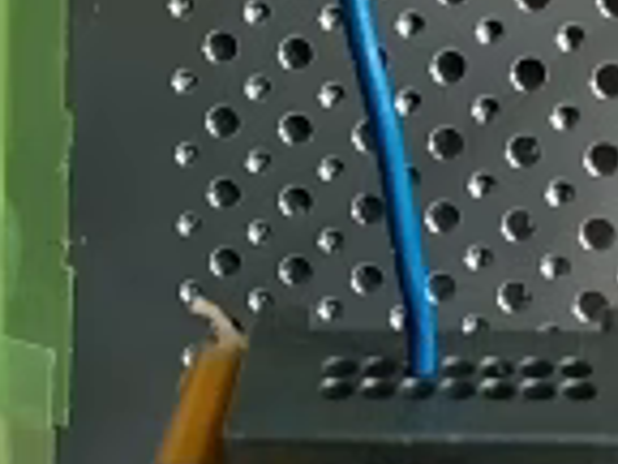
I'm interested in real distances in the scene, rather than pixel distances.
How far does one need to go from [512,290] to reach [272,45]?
0.090m

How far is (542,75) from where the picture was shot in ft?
1.043

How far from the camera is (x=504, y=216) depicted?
32.9 centimetres

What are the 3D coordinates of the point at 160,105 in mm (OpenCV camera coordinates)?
(-39, -34, 347)

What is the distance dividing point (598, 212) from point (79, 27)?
0.471 feet

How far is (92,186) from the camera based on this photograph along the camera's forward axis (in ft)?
1.186

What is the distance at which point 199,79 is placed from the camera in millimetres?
340

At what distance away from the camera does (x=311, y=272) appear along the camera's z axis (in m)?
0.352

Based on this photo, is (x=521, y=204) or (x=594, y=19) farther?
(x=521, y=204)

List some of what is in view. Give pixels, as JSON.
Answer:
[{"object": "black connector", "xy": [452, 401]}]

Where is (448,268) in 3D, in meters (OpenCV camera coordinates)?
(0.037, 0.010, 0.339)

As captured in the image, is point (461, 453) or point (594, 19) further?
point (594, 19)

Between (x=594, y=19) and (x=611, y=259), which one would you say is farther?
(x=611, y=259)

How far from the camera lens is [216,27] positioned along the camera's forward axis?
1.096 feet

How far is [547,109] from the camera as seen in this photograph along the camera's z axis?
0.316 meters

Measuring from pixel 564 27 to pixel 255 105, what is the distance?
0.272ft

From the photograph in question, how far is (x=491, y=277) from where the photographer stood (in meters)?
0.336

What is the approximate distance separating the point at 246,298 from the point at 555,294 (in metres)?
0.086
